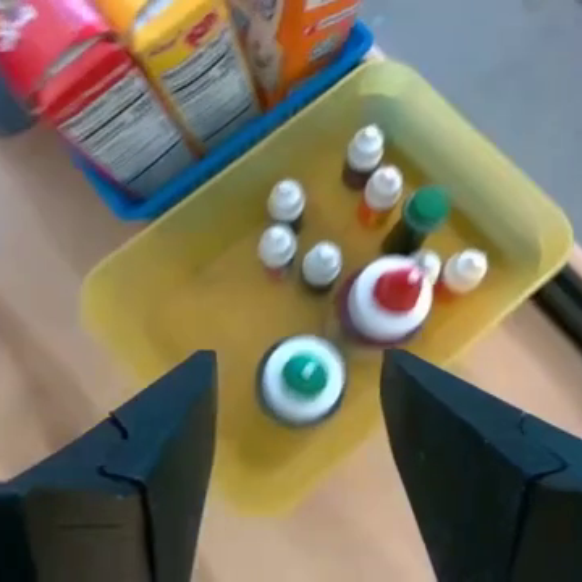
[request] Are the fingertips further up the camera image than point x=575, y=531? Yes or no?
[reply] Yes
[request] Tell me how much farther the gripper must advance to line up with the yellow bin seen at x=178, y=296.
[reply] 17.2cm
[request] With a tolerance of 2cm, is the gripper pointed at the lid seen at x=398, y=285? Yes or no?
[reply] No
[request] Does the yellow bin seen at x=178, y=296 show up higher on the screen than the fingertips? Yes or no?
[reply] Yes
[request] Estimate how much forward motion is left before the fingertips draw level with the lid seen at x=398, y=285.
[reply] 6.8cm
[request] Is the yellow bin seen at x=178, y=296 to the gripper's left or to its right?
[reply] Left
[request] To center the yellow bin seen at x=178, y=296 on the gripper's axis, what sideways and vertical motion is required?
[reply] Left 5.5cm; down 4.8cm
